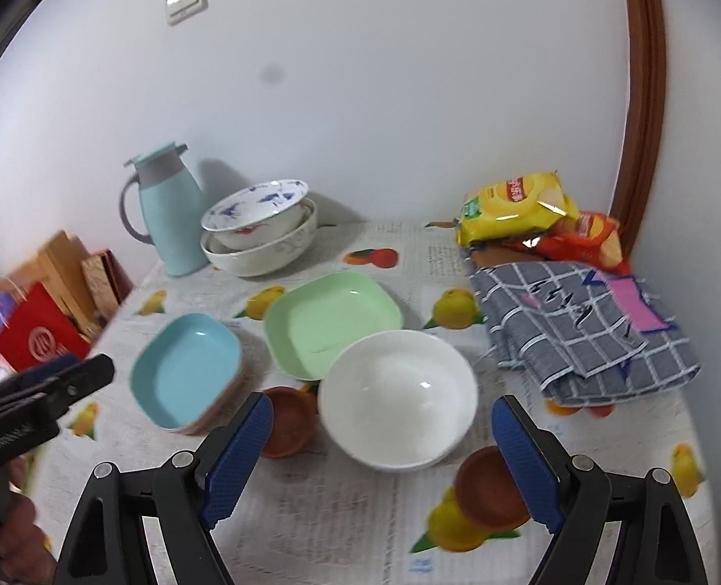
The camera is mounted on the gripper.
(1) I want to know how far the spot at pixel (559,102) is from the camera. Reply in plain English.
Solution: The spot at pixel (559,102) has a depth from the camera of 14.7 in.
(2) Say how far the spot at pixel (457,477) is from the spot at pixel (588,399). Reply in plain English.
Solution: distance from the spot at pixel (457,477) to the spot at pixel (588,399) is roughly 6.0 in
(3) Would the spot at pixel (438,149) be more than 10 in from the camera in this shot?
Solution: yes
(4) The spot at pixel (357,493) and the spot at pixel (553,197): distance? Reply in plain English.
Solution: The Euclidean distance from the spot at pixel (357,493) to the spot at pixel (553,197) measures 16.3 in.
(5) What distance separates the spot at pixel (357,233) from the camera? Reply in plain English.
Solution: From where the picture was taken, the spot at pixel (357,233) is about 20.8 in away.
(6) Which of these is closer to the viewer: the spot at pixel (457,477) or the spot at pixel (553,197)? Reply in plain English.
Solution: When the spot at pixel (457,477) and the spot at pixel (553,197) are compared by distance to the camera, the closer is the spot at pixel (457,477).
